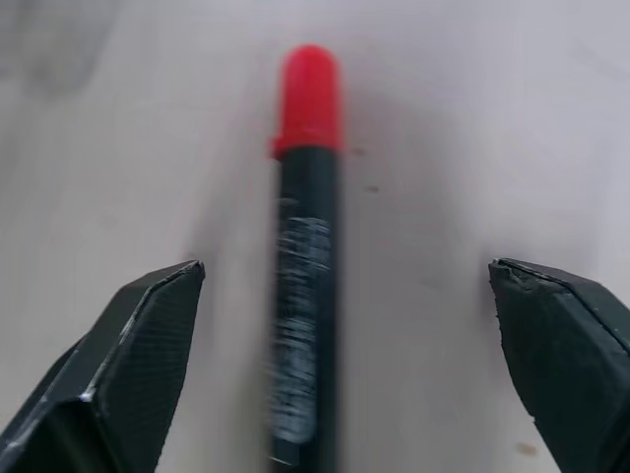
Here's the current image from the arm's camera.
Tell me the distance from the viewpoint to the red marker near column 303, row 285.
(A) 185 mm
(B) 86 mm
B
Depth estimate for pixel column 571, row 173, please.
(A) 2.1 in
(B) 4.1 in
B
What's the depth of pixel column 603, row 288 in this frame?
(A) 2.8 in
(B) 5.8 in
A
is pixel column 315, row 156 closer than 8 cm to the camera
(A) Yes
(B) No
B
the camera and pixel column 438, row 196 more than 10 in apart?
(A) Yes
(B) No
B
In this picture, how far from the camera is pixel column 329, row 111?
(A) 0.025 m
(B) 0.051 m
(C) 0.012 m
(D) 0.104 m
D
